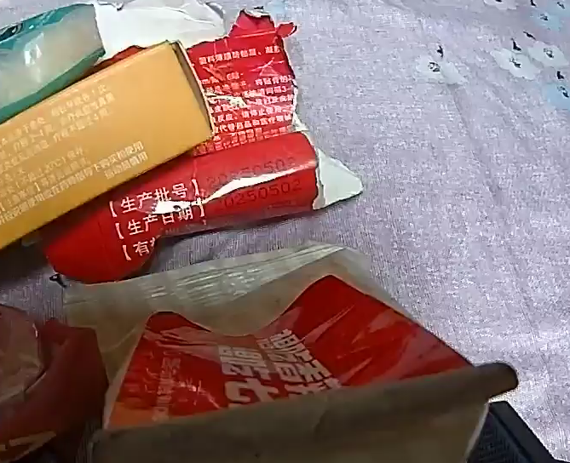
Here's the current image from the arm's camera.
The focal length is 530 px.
- more remote of the spot at pixel (448, 240) and the spot at pixel (82, 375): the spot at pixel (448, 240)
- estimated depth of the spot at pixel (103, 197): 11.5 cm
- viewer distance to the spot at pixel (197, 234): 13.7 cm
